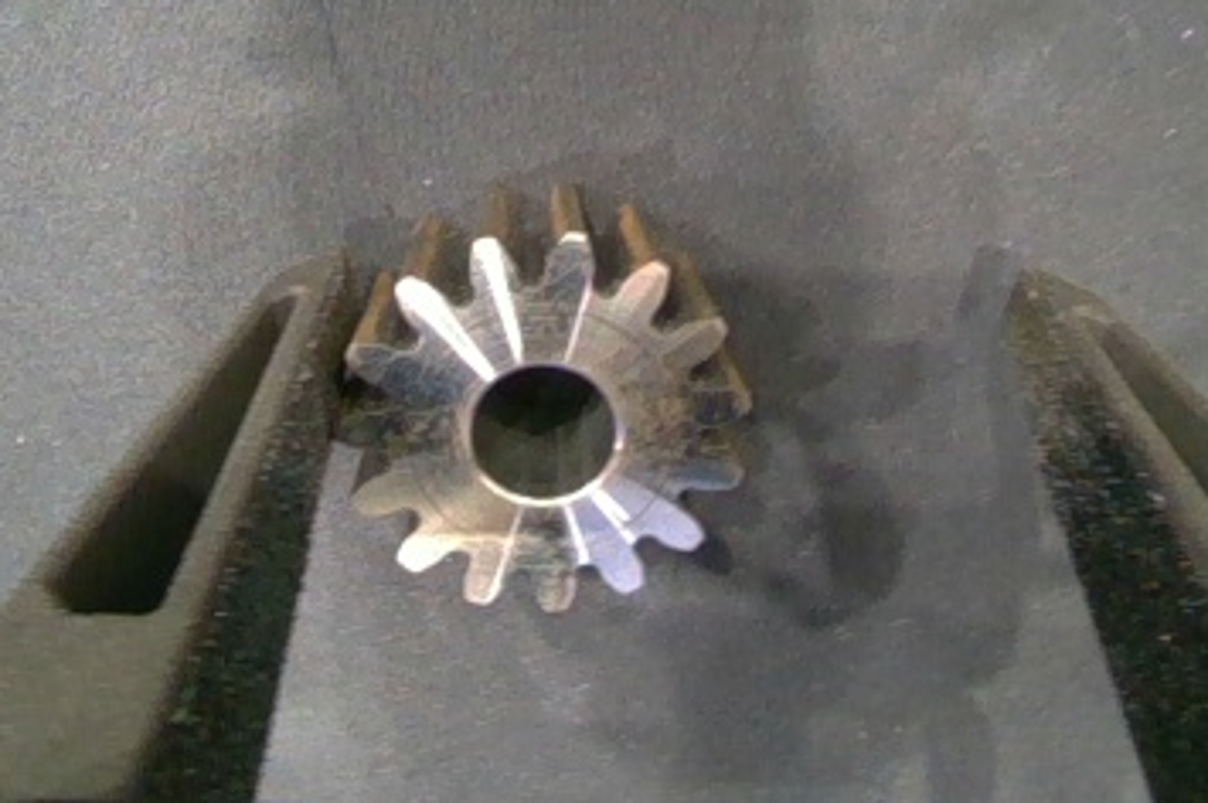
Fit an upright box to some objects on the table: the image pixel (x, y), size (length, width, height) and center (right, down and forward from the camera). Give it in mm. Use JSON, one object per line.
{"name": "metal gear", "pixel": [542, 430], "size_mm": [39, 38, 33], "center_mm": [-7, -4, 120]}

